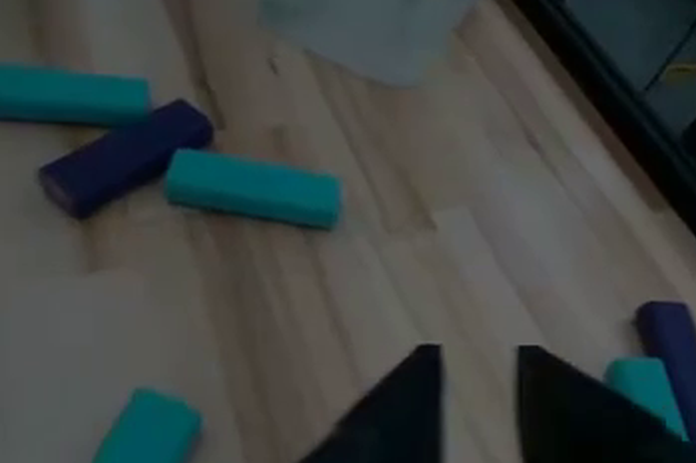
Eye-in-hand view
> Measured horizontally, which side edge of the photo is a longer distance from the cyan block at (x=214, y=180): left or right?
right
> Which half of the picture would contain the cyan block at (x=214, y=180), left or right, after a flip that keeps the left and right edges where they are?
left
